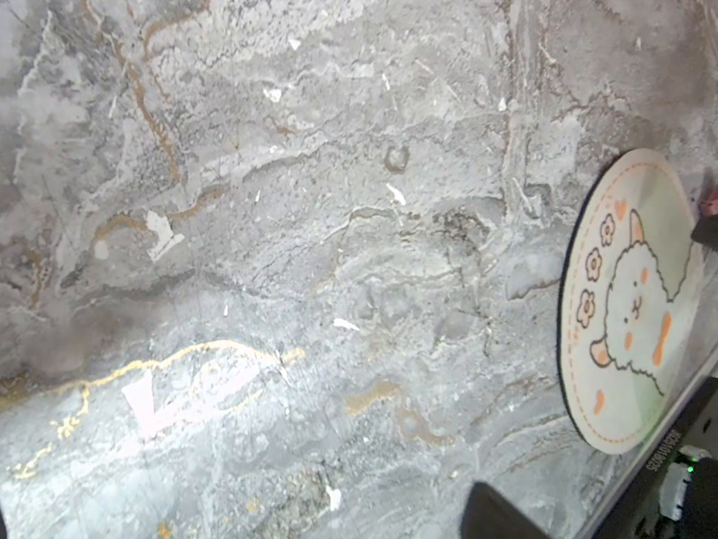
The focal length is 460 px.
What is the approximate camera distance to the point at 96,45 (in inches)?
4.39

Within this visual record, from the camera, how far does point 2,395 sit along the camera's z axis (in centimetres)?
10.4

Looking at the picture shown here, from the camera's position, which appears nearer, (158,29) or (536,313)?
(158,29)

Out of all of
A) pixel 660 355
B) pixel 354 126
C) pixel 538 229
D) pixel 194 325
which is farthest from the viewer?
pixel 660 355

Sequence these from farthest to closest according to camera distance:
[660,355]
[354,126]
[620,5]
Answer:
[660,355]
[620,5]
[354,126]

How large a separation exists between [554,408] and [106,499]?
0.248 meters

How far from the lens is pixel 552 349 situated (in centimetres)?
29.4

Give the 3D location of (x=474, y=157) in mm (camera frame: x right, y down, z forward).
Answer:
(49, -48, 230)

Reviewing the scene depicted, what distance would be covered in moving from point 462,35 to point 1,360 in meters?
0.212

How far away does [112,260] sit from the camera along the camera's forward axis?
0.397ft

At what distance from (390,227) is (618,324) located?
0.671ft

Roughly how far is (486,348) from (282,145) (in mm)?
146

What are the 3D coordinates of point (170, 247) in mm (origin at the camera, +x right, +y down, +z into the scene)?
(-58, -6, 133)

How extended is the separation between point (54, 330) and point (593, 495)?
1.112ft

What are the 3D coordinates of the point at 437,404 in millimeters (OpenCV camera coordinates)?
(32, 56, 230)

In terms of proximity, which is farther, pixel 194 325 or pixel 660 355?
pixel 660 355

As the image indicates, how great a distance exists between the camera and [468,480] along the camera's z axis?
0.826 ft

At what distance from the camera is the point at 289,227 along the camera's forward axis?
0.536 feet

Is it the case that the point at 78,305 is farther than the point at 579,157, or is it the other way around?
the point at 579,157

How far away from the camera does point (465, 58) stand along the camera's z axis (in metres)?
0.219

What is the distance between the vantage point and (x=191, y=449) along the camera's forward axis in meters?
0.146

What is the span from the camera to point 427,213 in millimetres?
212
